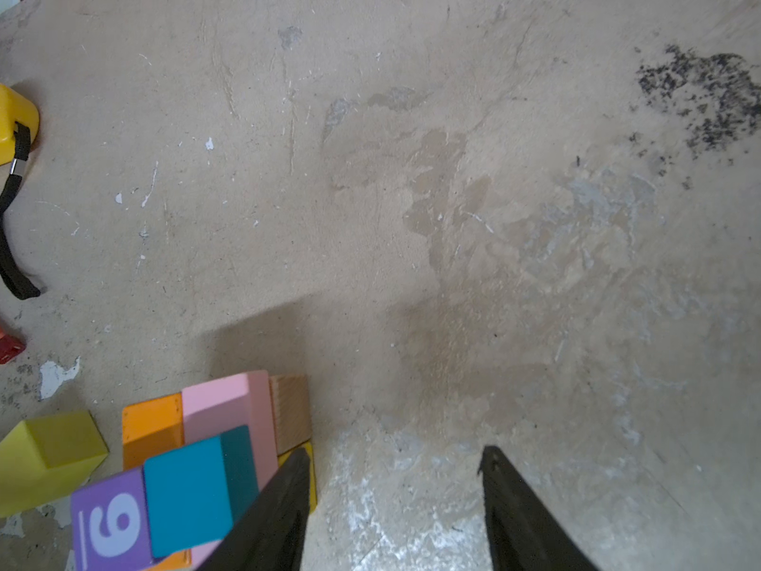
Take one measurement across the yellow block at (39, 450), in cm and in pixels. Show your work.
True size ≈ 4.0 cm
Edge pixels: (29, 419), (57, 498)
Size in the image = √((57 − 29)² + (498 − 419)²) = 84 px
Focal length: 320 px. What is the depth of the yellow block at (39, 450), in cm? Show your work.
Distance = focal length × true size ÷ size in the image = 320 × 4.0 ÷ 84 = 15.2 cm
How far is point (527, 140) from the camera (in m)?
0.168
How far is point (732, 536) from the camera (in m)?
0.122
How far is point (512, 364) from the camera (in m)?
0.148
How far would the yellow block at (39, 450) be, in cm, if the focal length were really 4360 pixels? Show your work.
Distance = focal length × true size ÷ size in the image = 4360 × 4.0 ÷ 84 = 207.6 cm
